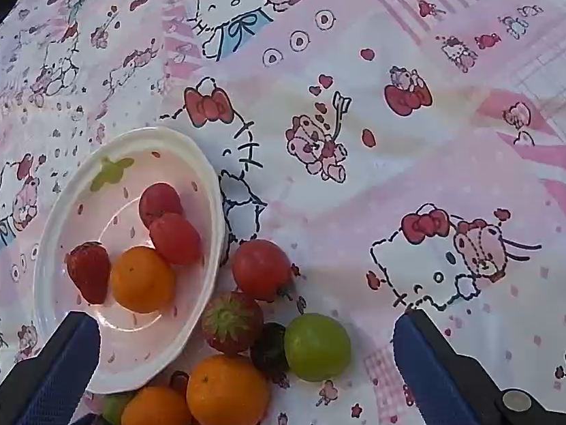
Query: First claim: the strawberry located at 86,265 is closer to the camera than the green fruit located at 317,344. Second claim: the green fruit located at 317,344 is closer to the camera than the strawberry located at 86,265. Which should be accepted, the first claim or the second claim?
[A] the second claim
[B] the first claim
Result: A
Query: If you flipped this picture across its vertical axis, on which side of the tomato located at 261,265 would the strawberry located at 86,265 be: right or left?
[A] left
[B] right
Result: B
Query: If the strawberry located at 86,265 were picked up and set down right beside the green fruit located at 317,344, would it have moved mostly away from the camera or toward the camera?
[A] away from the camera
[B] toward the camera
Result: B
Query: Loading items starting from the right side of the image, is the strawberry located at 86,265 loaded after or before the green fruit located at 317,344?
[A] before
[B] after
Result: B
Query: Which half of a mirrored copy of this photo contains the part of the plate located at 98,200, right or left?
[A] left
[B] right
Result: B
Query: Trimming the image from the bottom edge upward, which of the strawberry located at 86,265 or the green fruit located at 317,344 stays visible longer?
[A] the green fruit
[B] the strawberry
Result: B
